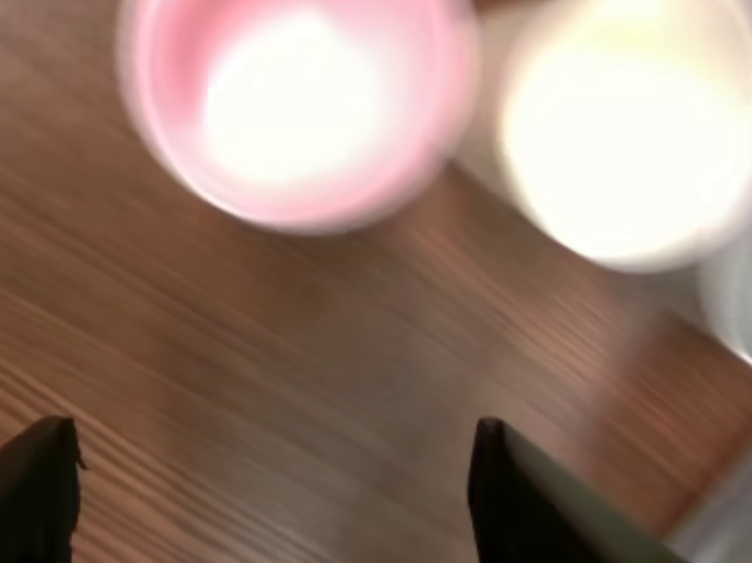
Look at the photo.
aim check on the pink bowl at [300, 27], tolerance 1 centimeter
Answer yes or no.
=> No
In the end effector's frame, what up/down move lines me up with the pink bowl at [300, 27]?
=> Up 2.2 cm
